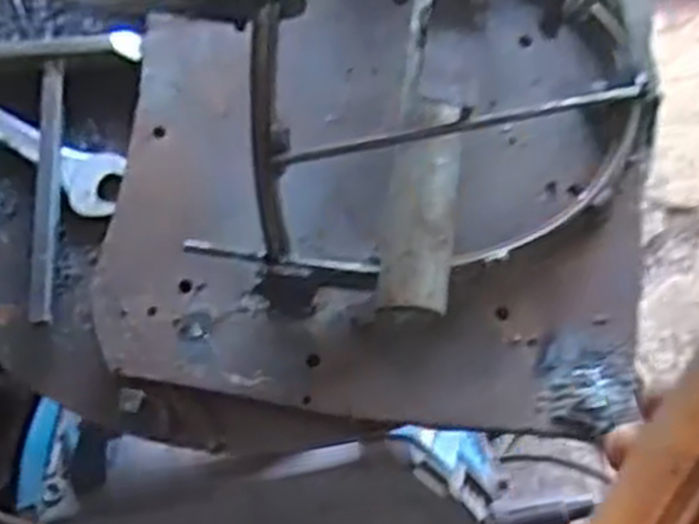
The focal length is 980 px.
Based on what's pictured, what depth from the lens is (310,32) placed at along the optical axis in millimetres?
581

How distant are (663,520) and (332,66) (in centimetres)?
36.4

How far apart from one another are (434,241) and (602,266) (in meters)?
0.10

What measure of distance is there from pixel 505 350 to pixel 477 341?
0.01m

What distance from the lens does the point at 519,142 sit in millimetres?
522

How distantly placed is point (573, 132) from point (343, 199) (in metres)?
0.13

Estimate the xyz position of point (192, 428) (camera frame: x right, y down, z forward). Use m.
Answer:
(-0.079, 0.084, 0.496)

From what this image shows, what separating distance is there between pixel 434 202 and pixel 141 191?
0.562 ft

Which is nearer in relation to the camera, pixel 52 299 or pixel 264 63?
pixel 264 63

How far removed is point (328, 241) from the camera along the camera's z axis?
21.17 inches

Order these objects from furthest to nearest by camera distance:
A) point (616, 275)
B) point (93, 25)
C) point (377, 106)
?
1. point (93, 25)
2. point (377, 106)
3. point (616, 275)

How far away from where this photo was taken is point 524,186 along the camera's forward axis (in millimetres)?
515

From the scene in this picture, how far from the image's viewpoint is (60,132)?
579 mm

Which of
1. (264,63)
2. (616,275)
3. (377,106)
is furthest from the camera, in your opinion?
(377,106)

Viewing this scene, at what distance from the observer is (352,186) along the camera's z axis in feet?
1.76

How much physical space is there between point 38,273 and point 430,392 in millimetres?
219

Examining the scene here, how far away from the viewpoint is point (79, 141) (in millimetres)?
581

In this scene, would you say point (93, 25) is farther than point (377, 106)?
Yes

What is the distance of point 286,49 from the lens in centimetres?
58.4

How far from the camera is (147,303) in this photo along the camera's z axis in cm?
51.1

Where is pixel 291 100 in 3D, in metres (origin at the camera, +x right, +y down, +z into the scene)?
(-0.032, -0.090, 0.564)

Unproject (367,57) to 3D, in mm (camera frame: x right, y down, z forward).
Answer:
(11, -114, 561)
